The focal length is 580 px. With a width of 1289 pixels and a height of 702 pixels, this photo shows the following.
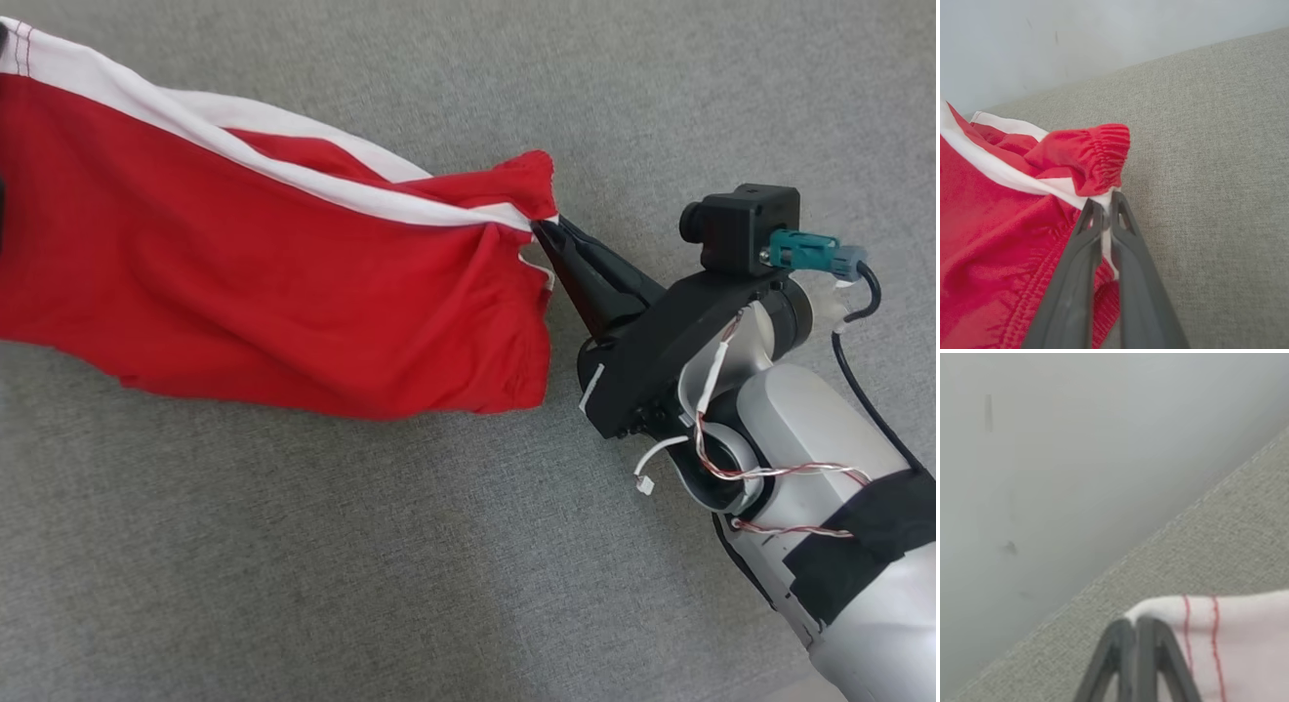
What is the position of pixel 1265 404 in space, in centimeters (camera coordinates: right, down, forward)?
(10.8, -8.9, 42.7)

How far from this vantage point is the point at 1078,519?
1.223ft

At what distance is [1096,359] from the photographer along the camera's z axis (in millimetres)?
320

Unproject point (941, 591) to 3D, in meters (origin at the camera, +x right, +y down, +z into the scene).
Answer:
(-0.102, 0.038, 0.337)

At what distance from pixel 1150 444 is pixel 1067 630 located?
0.195 metres

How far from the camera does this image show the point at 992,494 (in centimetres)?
32.3

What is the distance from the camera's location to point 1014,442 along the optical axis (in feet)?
1.034

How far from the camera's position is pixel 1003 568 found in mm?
357

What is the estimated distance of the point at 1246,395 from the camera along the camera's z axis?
0.410 m

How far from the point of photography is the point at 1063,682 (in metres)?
0.192

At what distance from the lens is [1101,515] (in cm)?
38.5

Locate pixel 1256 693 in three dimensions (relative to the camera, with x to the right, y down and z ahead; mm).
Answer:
(40, 48, 162)

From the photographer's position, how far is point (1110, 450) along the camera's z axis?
1.178 feet
